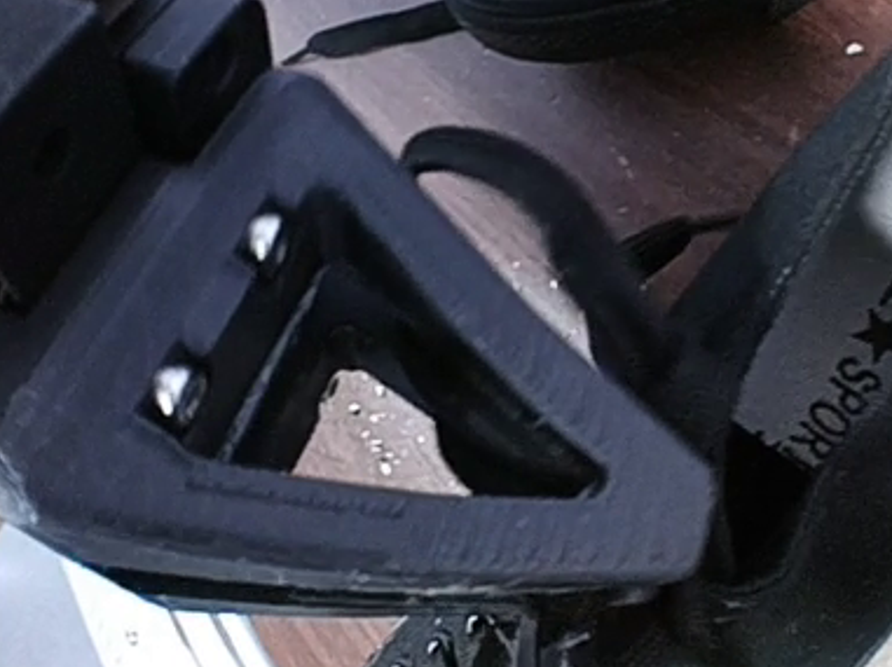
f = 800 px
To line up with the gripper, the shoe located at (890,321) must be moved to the left in this image.
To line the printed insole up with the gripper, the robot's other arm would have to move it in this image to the left.
